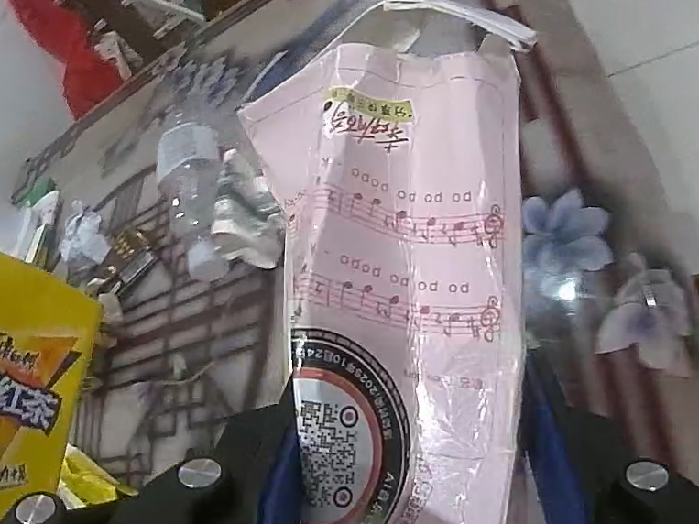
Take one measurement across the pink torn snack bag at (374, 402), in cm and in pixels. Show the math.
True size ≈ 3.9 cm
Edge pixels: (296, 404), (519, 399)
Size in the image = sqrt((519 - 296)^2 + (404 - 399)^2) = 223 px
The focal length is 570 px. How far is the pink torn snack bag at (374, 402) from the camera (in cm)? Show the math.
Distance from the camera = focal length * true size / size in the image = 570 * 3.9 / 223 = 10.0 cm
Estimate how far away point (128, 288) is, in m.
0.473
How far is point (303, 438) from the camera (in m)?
0.090
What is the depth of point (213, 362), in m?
0.376
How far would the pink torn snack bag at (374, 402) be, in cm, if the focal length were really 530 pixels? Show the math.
Distance from the camera = focal length * true size / size in the image = 530 * 3.9 / 223 = 9.3 cm
